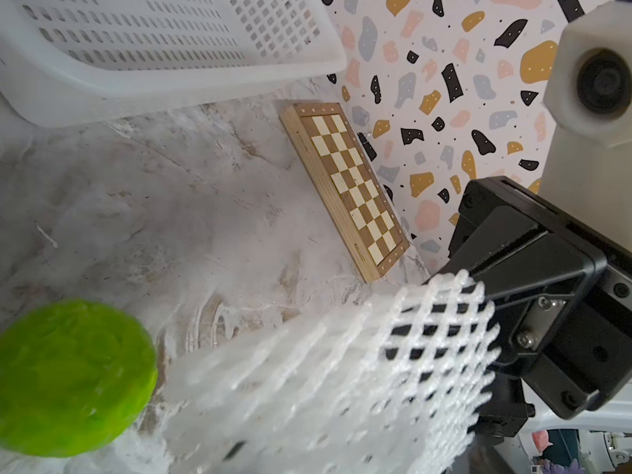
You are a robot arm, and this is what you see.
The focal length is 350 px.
<question>Which way should the end effector shift to line up with the chessboard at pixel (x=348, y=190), left or right?</question>
<answer>left</answer>
<question>What distance is the chessboard from the camera at (millimeters)? Number only.</question>
<answer>467</answer>
